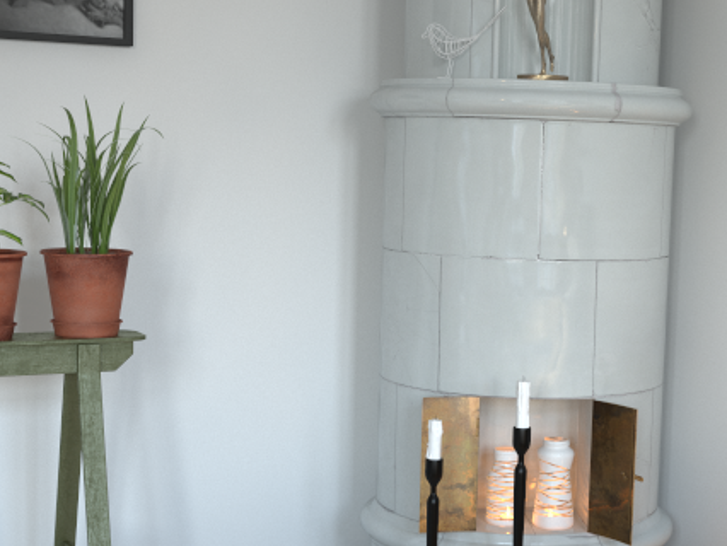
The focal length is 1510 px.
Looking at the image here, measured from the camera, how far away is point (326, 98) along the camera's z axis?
12.9 feet

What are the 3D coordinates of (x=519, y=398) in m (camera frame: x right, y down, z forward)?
(0.33, 0.26, 3.15)

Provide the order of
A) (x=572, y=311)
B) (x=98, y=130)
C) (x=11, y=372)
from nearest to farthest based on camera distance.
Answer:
(x=11, y=372) → (x=572, y=311) → (x=98, y=130)

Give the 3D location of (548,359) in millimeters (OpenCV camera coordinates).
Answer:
(418, 195, 3395)

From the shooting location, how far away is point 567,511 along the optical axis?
348cm

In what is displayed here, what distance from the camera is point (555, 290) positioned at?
3.38m

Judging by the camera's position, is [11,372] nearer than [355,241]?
Yes

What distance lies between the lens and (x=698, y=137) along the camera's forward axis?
3.76 m

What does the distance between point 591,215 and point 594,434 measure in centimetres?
50

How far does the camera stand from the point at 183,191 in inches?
149

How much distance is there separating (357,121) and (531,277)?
2.69 feet

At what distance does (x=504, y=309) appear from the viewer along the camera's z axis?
339cm

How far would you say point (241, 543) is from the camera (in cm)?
394

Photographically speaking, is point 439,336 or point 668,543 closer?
point 439,336

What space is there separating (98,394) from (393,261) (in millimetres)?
787

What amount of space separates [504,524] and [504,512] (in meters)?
0.03

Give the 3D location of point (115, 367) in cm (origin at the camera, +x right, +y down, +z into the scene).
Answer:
(-52, 20, 323)

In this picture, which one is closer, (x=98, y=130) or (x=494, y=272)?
(x=494, y=272)

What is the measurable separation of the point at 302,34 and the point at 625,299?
1.10 metres

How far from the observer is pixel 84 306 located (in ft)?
10.4

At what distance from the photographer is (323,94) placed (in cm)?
393

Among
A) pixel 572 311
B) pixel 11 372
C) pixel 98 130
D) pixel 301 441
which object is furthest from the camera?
pixel 301 441

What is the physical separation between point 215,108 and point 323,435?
2.95 ft
